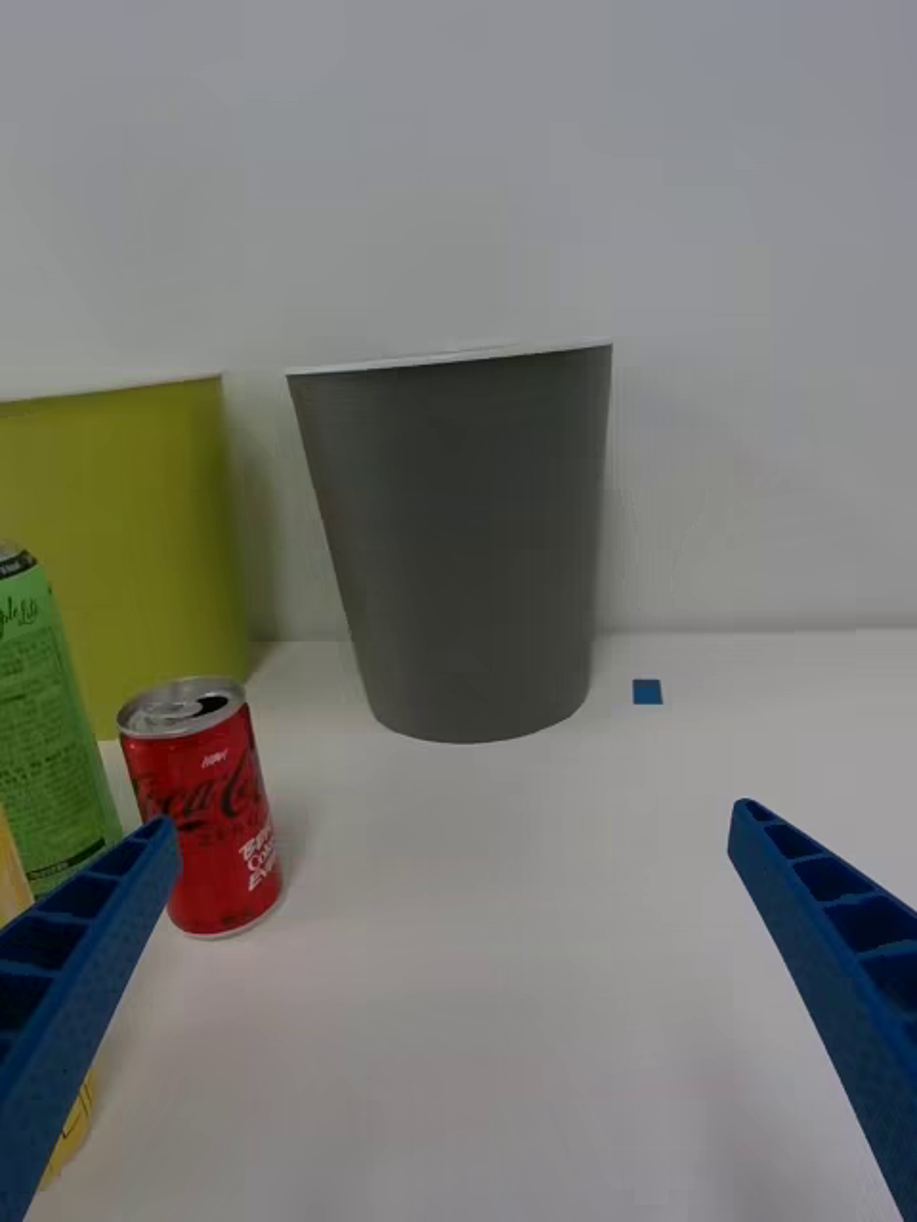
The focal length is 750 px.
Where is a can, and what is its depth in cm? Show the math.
Position in the image: (201, 808)
Edge pixels: (175, 680), (226, 935)
Size in pixels = √((226 − 175)² + (935 − 680)²) = 260 px
Physical size ≈ 11.3 cm
Depth = focal length × physical size ÷ size in pixels = 750 × 11.3 ÷ 260 = 32.6 cm
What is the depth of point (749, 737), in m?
0.448
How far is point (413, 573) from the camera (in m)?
0.428
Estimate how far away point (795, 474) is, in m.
0.553
